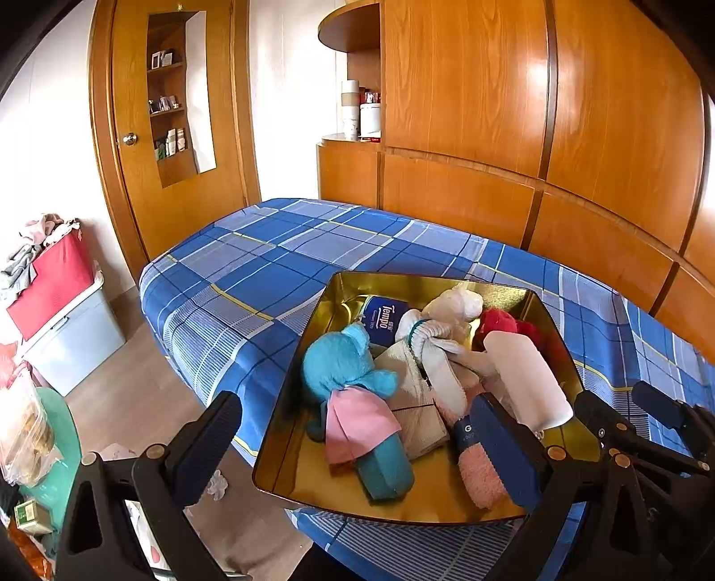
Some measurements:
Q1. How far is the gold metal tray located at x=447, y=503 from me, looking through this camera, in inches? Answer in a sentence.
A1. From the viewpoint of this photo, the gold metal tray located at x=447, y=503 is 6.8 in away.

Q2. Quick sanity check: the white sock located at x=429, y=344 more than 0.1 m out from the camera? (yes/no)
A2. yes

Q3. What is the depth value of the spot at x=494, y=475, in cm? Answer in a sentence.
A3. Along the camera's viewing axis, the spot at x=494, y=475 is 15.6 cm out.

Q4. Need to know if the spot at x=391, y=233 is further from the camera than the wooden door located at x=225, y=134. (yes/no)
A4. no

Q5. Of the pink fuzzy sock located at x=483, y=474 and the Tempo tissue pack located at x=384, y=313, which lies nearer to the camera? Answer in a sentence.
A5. Of the pink fuzzy sock located at x=483, y=474 and the Tempo tissue pack located at x=384, y=313, the shallower in depth is the pink fuzzy sock.

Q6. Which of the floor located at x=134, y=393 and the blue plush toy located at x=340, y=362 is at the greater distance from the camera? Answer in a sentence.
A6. From the camera's viewpoint, the farther of the floor located at x=134, y=393 and the blue plush toy located at x=340, y=362 is the floor.

